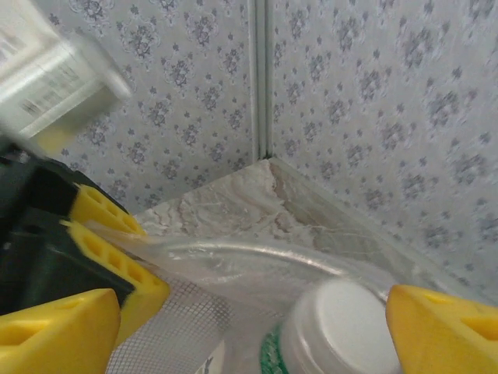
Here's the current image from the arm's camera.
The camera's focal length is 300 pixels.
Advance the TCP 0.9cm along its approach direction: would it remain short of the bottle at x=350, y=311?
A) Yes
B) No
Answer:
A
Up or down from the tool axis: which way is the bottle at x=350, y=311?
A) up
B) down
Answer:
B
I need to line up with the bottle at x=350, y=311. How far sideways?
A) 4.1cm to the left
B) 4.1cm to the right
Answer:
B
